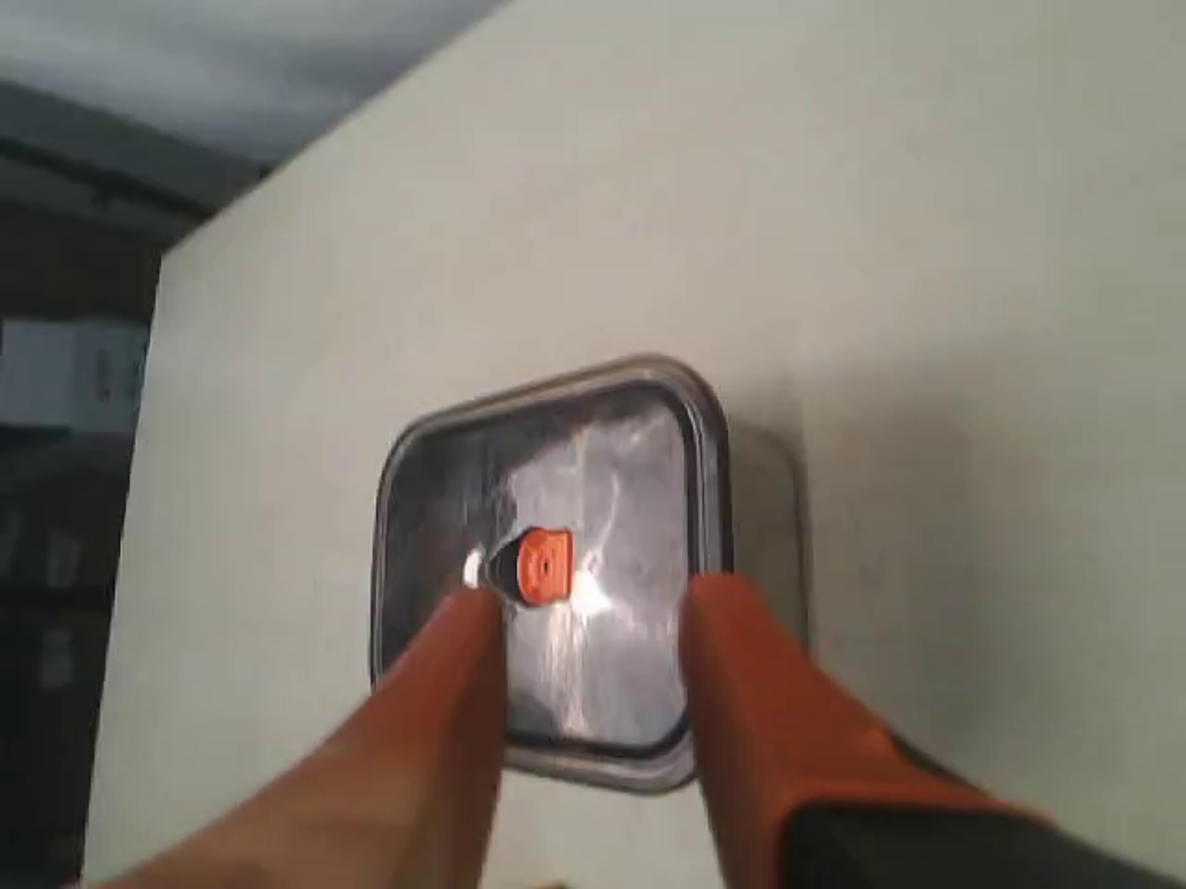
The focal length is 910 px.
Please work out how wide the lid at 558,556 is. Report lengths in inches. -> 1.2
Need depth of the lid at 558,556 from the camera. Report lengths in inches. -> 14.3
